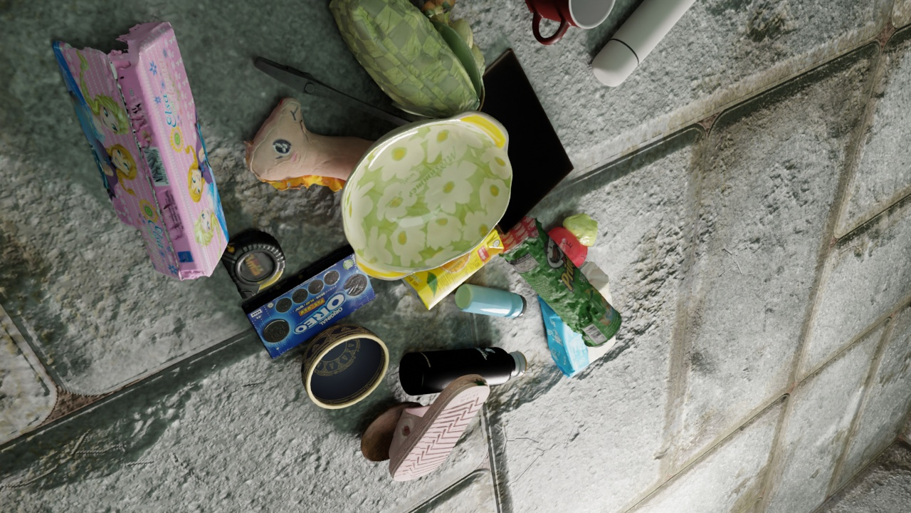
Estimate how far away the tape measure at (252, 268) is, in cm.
72.3
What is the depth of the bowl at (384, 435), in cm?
98.0
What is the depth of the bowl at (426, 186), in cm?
70.3
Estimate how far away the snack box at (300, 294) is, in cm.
79.6
